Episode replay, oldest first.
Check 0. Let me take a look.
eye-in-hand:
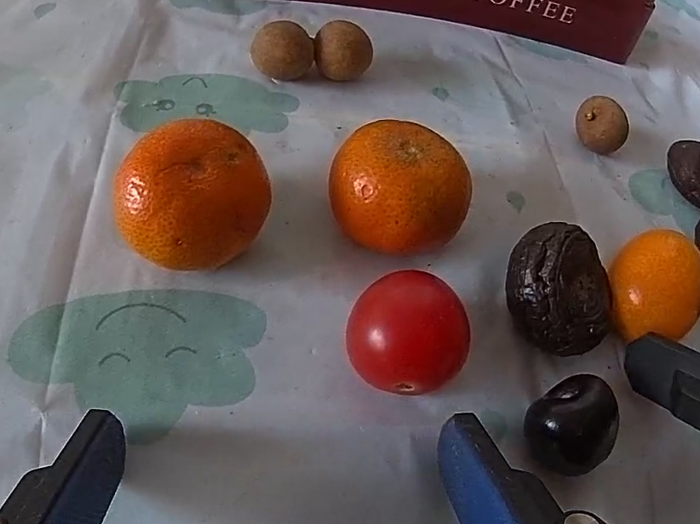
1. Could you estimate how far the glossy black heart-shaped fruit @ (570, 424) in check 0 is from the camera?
11.0cm
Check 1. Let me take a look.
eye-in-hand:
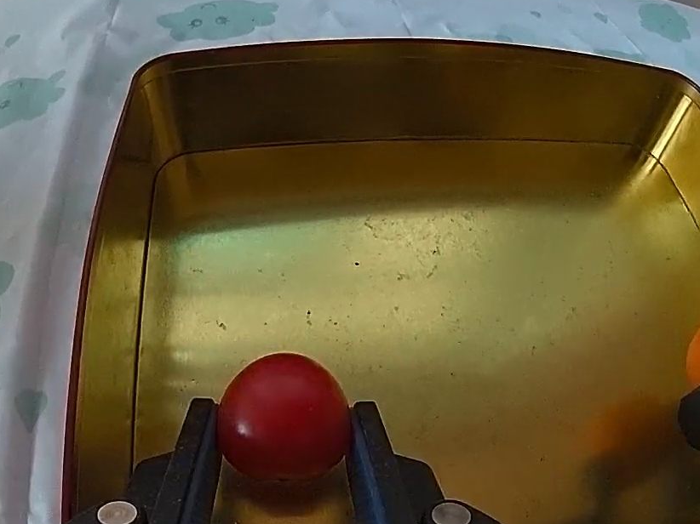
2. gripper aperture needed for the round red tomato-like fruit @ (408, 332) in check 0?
3.0cm
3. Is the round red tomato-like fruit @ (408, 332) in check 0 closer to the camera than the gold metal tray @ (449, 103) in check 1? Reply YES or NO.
YES
